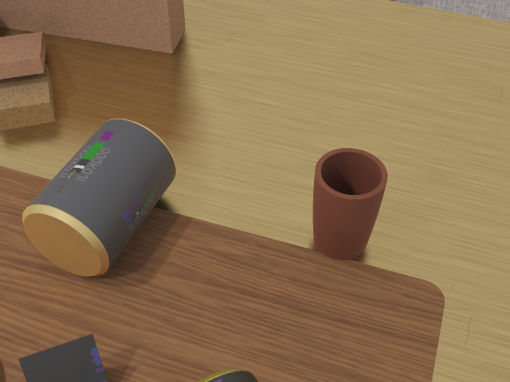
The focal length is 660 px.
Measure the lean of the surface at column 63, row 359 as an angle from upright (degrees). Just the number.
28

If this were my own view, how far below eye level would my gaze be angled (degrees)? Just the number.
47

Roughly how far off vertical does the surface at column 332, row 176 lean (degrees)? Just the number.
2

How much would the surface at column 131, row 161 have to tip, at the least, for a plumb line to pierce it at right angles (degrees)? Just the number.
33

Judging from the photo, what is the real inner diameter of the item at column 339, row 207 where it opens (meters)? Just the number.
0.04

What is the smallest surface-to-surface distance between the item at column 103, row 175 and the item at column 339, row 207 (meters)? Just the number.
0.12

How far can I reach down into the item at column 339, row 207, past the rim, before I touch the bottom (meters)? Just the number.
0.07

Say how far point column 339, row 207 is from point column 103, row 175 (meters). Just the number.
0.17

